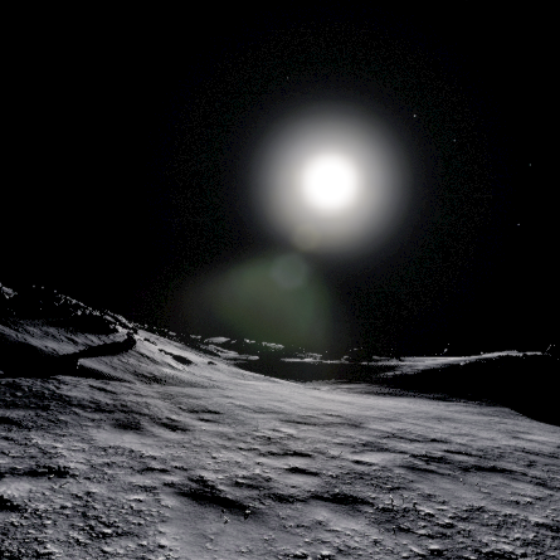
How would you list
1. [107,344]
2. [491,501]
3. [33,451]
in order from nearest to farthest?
1. [491,501]
2. [33,451]
3. [107,344]

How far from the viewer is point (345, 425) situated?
36.0ft

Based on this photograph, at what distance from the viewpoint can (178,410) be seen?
11.0 m

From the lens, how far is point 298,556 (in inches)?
166

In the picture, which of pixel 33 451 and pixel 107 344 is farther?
pixel 107 344

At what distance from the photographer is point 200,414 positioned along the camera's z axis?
36.0ft

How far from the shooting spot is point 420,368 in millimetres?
25553

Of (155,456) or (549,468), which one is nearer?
(155,456)

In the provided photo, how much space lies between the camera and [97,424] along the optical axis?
28.8 feet

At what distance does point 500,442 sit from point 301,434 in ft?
17.4

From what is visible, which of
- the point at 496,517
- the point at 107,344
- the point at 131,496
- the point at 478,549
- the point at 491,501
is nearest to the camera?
the point at 478,549

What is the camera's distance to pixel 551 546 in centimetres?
492

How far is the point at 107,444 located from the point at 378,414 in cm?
871

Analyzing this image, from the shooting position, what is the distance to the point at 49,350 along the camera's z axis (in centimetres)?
1539

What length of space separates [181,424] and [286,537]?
5560 mm

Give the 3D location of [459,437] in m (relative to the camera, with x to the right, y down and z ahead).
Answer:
(4.77, 4.18, 10.68)

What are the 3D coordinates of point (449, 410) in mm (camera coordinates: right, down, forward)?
(6571, 5084, 15525)

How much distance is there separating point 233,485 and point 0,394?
22.9 ft

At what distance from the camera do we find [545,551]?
4.78 meters

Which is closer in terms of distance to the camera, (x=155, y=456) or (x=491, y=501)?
(x=491, y=501)

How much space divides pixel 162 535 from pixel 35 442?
3991 millimetres

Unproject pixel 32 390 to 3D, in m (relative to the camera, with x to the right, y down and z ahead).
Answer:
(-6.12, 2.77, 10.54)

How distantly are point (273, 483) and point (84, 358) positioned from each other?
40.2 ft
